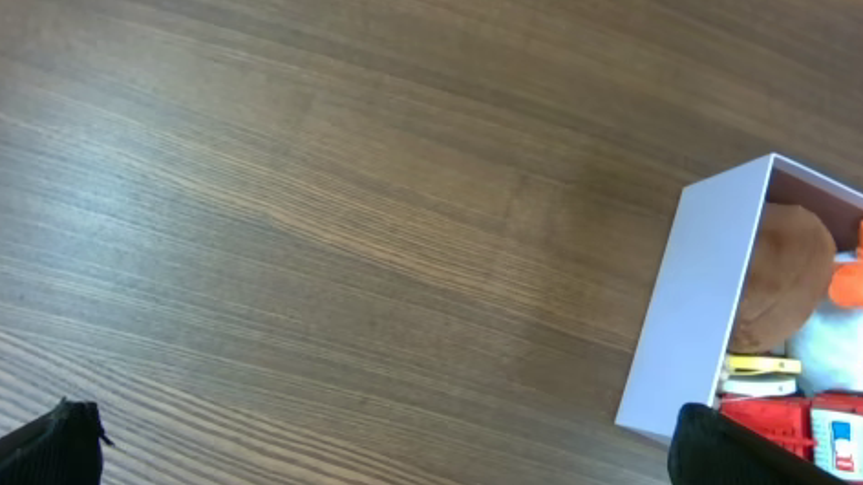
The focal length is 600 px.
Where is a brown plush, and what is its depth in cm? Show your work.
Location: (788, 273)
Edge pixels: (770, 348), (806, 210)
Size in pixels = √((806 − 770)² + (348 − 210)²) = 143 px
Physical size ≈ 9.2 cm
Depth = focal length × physical size / size in pixels = 600 × 9.2 / 143 = 38.6 cm
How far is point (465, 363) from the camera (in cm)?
40.9
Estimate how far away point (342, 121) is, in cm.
43.1
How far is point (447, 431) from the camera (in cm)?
39.8
